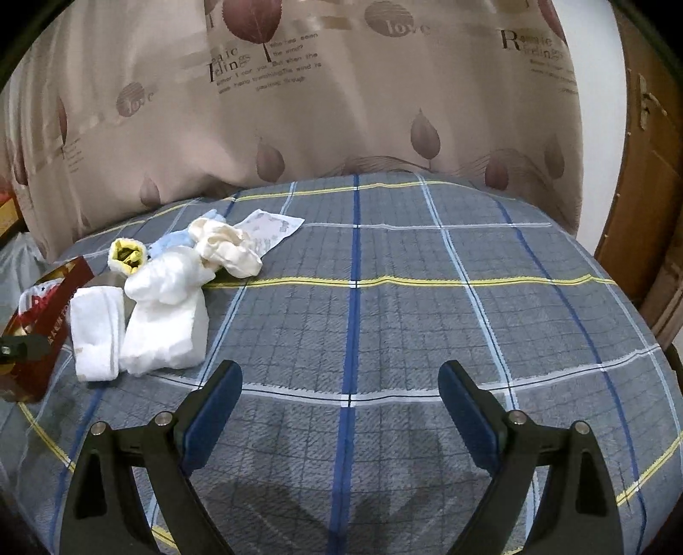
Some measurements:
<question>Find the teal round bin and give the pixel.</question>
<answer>This image doesn't seem to have a teal round bin in it.</answer>
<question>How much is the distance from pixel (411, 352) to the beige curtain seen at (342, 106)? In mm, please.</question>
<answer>approximately 356 millimeters</answer>
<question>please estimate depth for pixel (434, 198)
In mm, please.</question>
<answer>approximately 342 millimeters</answer>
